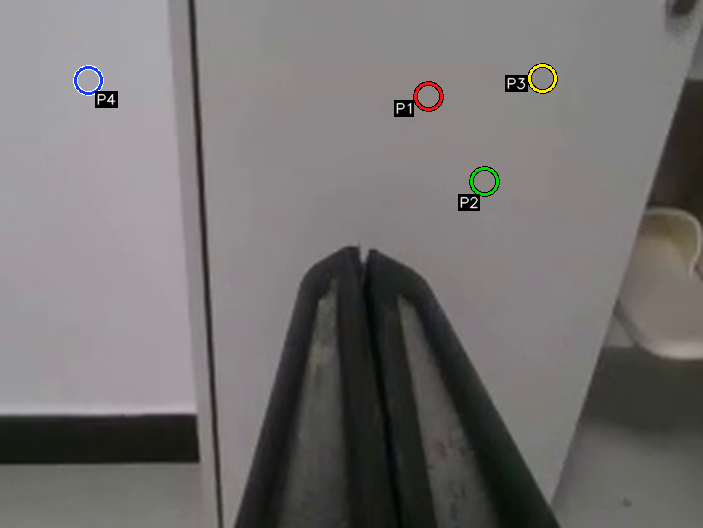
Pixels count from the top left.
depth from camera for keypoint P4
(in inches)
Its depth is about 27.9 inches.
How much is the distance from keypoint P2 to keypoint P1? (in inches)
About 2.4 inches.
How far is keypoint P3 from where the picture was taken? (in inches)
Approximately 17.5 inches.
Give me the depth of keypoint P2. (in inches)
Somewhere near 18.7 inches.
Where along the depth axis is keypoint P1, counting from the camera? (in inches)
It's about 17.4 inches away.
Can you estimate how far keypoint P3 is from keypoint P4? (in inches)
16.2 inches or so.
